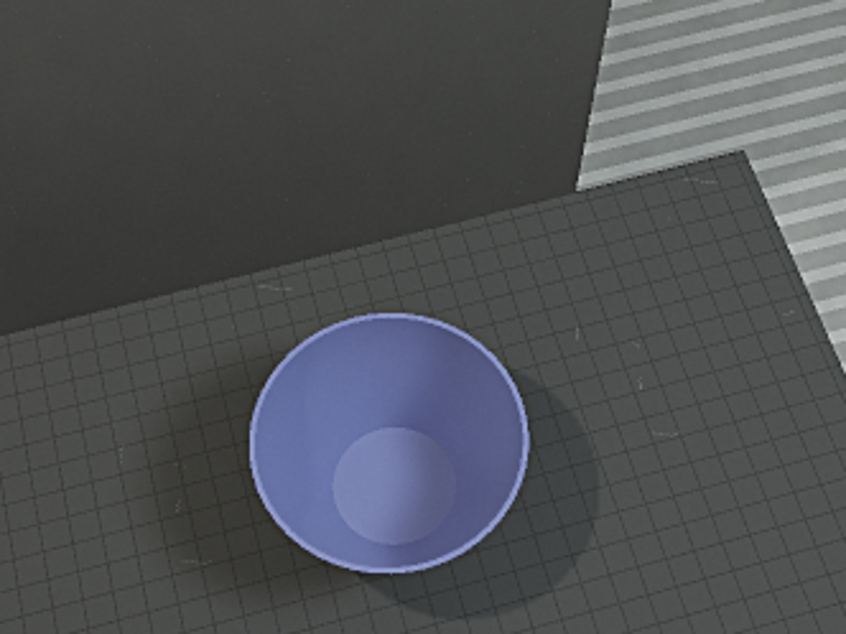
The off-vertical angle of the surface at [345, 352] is 20 deg.
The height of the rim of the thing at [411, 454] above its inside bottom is 5.7 cm.
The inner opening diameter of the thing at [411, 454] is 10.5 cm.
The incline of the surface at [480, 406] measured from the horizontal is 66 deg.
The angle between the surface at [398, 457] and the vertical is 90 deg.
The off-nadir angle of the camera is 27 deg.
